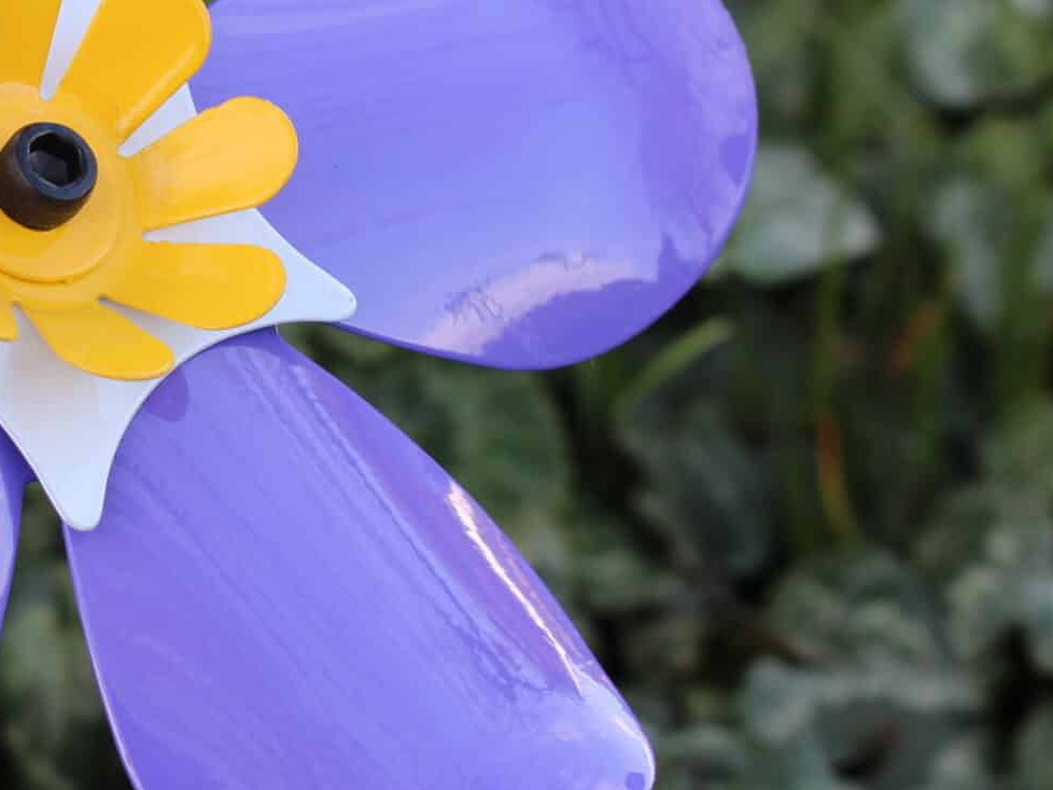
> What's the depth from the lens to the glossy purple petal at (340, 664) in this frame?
11.0 in
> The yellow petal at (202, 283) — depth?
11.0 in
